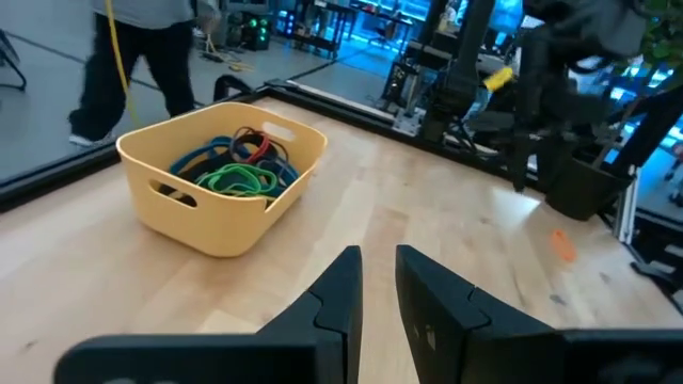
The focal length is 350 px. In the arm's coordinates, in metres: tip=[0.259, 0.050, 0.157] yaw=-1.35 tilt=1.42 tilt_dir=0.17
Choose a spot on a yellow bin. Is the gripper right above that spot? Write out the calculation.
Yellow bin: at (221, 225)
Going straight down, the gripper lands: below the image
Offset right in the image ≈ -0.082 m
Offset up in the image ≈ 0.150 m
Image right, in the arm's axes = (cos(yaw), sin(yaw)) = (cos(-1.35), sin(-1.35)) = (0.219, -0.976)
Image up, in the arm's axes = (-sin(yaw), cos(yaw)) = (0.976, 0.219)
Move = offset right · image right + offset up · image up = -0.082 · (0.219, -0.976) + 0.150 · (0.976, 0.219) = (0.128, 0.113) m
Target = tip + move = (0.259, 0.050) + (0.128, 0.113) = (0.387, 0.163) m
Length of the move = √(0.128² + 0.113²) = 0.171 m
Lined up (within 0.02 m)? 0.171 ≥ 0.02, so no
